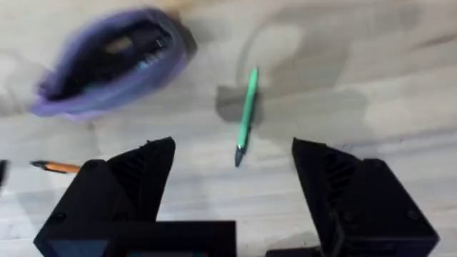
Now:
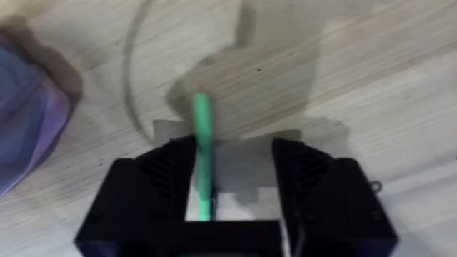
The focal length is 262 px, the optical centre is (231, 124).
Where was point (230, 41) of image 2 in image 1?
[277, 42]
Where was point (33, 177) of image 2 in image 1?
[146, 97]
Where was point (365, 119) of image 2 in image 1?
[342, 101]
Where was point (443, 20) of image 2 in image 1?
[392, 54]
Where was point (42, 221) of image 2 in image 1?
[140, 126]
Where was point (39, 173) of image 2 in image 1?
[150, 95]
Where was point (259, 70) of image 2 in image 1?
[289, 61]
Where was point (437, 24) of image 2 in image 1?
[388, 55]
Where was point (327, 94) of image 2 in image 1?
[324, 82]
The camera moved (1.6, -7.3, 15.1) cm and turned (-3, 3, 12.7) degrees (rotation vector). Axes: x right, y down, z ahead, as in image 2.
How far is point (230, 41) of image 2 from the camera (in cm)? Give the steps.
Match in image 1: (277, 42)
Lens distortion: small
Corrected for the turn = (277, 42) rotated by (3, -3, -12.7) degrees = (243, 21)
Shift in y = 21 - 41 = -20 px
Pixels from centre = 21 - 124 = -103 px
Depth = (focal length * move down - pixels from centre * move ahead) / shift = (262 * (-7.3) - (-103) * 15.1) / (-20) = (-1912.6 - (-1555.3)) / (-20) = -357.3 / (-20) = 17.9 cm
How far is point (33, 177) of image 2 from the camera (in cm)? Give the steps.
Match in image 1: (146, 97)
Lens distortion: small
Corrected for the turn = (146, 97) rotated by (3, -3, -12.7) degrees = (125, 104)
Shift in x = 125 - 33 = 92 px
Pixels from centre = 125 - 231 = -106 px
Depth = (focal length * move right - pixels from centre * move ahead) / shift = (262 * 1.6 - (-106) * 15.1) / 92 = (419.2 - (-1600.6)) / 92 = 2019.8 / 92 = 22.0 cm
